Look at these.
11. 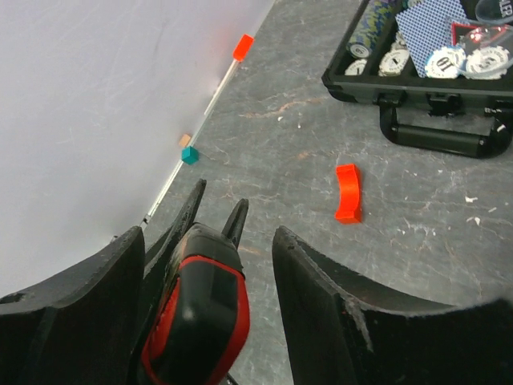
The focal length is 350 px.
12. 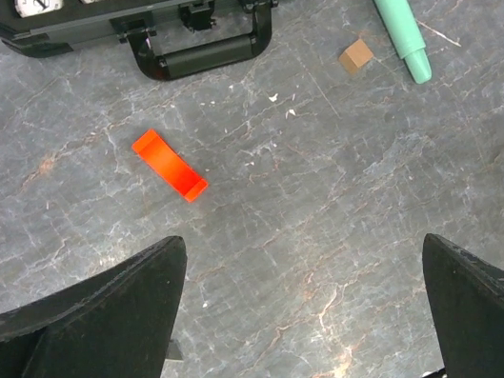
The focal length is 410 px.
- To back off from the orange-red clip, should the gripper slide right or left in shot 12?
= right
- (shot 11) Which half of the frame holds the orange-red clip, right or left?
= right
